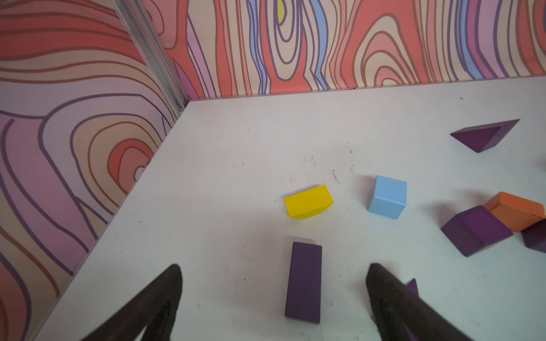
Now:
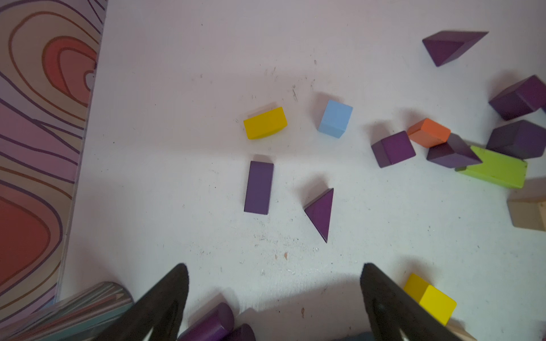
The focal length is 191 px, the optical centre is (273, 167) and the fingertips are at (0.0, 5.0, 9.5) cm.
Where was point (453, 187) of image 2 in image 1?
out of view
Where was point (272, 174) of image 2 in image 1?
[320, 263]
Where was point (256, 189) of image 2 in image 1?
[301, 283]
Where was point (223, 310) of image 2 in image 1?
out of view
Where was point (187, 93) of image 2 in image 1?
[227, 177]
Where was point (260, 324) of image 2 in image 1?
out of view
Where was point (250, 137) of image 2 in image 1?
[292, 215]
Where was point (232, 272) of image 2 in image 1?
out of view
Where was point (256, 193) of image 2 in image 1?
[302, 290]
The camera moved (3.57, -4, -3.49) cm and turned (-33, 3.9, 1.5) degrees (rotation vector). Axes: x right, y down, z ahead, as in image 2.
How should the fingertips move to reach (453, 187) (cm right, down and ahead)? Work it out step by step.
In image 1: out of view, so can't triangulate
Estimated depth ≈ 23.1 cm
Right of the camera = (x - centre x) * depth / focal length = (453 - 273) * 23.1 / 191 = 21.8 cm
Down from the camera = (y - centre y) * depth / focal length = (187 - 167) * 23.1 / 191 = 2.4 cm
From the fingertips = (right, down, depth) - fingertips = (21.8, 2.4, 23.1) - (0.0, 5.0, 9.5) = (21.8, -2.6, 13.6) cm
Between the fingers? no
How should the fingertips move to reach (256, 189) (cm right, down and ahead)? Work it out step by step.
In image 1: (301, 283)
Lens distortion: small
With the camera's turn undone = (301, 283) rotated by (33, -3.9, -1.5) degrees = (286, 160)
Shift in x = 286 - 256 = 30 px
Pixels from centre = 286 - 273 = 13 px
Depth = (focal length * move right - pixels from centre * move ahead) / shift = (191 * 3.57 - 13 * (-3.49)) / 30 = (681.87 - (-45.37)) / 30 = 727.24 / 30 = 24.2 cm
Right of the camera ≈ -2.3 cm
Down from the camera ≈ 2.7 cm
From the fingertips = (right, down, depth) - fingertips = (-2.3, 2.7, 24.2) - (0.0, 5.0, 9.5) = (-2.3, -2.3, 14.7) cm
Between the fingers? no
